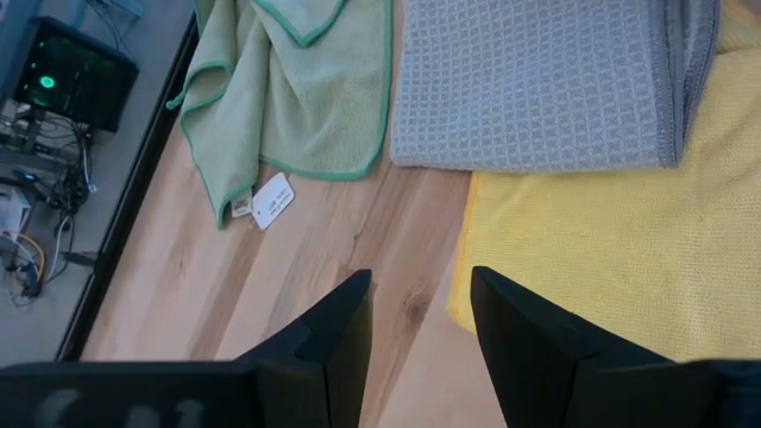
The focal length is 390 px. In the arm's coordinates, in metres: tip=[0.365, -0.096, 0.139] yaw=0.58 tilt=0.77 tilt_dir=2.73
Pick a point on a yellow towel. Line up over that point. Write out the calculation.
Yellow towel: pixel (633, 244)
Spot straight below the gripper: (515, 306)
Offset right in the image ~ 0.067 m
Offset up in the image ~ 0.030 m
Image right, in the arm's axes = (cos(yaw), sin(yaw)) = (cos(0.58), sin(0.58)) = (0.836, 0.548)
Image up, in the arm's axes = (-sin(yaw), cos(yaw)) = (-0.548, 0.836)
Move = offset right * image right + offset up * image up = 0.067 * (0.836, 0.548) + 0.030 * (-0.548, 0.836) = (0.040, 0.062) m
Goal = tip + move = (0.365, -0.096) + (0.040, 0.062) = (0.405, -0.034) m
Length of the move = sqrt(0.040**2 + 0.062**2) = 0.074 m
Lined up already (within 0.02 m)? 0.074 >= 0.02, so no
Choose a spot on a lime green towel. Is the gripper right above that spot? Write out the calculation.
Lime green towel: pixel (283, 96)
Spot straight below the gripper: (515, 306)
Offset right in the image ~ -0.188 m
Offset up in the image ~ 0.196 m
Image right, in the arm's axes = (cos(yaw), sin(yaw)) = (cos(0.58), sin(0.58)) = (0.836, 0.548)
Image up, in the arm's axes = (-sin(yaw), cos(yaw)) = (-0.548, 0.836)
Move = offset right * image right + offset up * image up = -0.188 * (0.836, 0.548) + 0.196 * (-0.548, 0.836) = (-0.265, 0.061) m
Goal = tip + move = (0.365, -0.096) + (-0.265, 0.061) = (0.100, -0.035) m
Length of the move = sqrt((-0.265)**2 + 0.061**2) = 0.272 m
Lined up (within 0.02 m)? 0.272 >= 0.02, so no
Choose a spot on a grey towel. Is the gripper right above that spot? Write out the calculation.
Grey towel: pixel (551, 87)
Spot straight below the gripper: (515, 306)
Offset right in the image ~ 0.038 m
Offset up in the image ~ 0.123 m
Image right, in the arm's axes = (cos(yaw), sin(yaw)) = (cos(0.58), sin(0.58)) = (0.836, 0.548)
Image up, in the arm's axes = (-sin(yaw), cos(yaw)) = (-0.548, 0.836)
Move = offset right * image right + offset up * image up = 0.038 * (0.836, 0.548) + 0.123 * (-0.548, 0.836) = (-0.036, 0.124) m
Goal = tip + move = (0.365, -0.096) + (-0.036, 0.124) = (0.329, 0.028) m
Length of the move = sqrt((-0.036)**2 + 0.124**2) = 0.129 m
Lined up (within 0.02 m)? 0.129 >= 0.02, so no
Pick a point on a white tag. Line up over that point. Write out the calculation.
White tag: pixel (274, 196)
Spot straight below the gripper: (515, 306)
Offset right in the image ~ -0.208 m
Offset up in the image ~ 0.106 m
Image right, in the arm's axes = (cos(yaw), sin(yaw)) = (cos(0.58), sin(0.58)) = (0.836, 0.548)
Image up, in the arm's axes = (-sin(yaw), cos(yaw)) = (-0.548, 0.836)
Move = offset right * image right + offset up * image up = -0.208 * (0.836, 0.548) + 0.106 * (-0.548, 0.836) = (-0.232, -0.025) m
Goal = tip + move = (0.365, -0.096) + (-0.232, -0.025) = (0.133, -0.121) m
Length of the move = sqrt((-0.232)**2 + (-0.025)**2) = 0.233 m
Lined up already (within 0.02 m)? 0.233 >= 0.02, so no
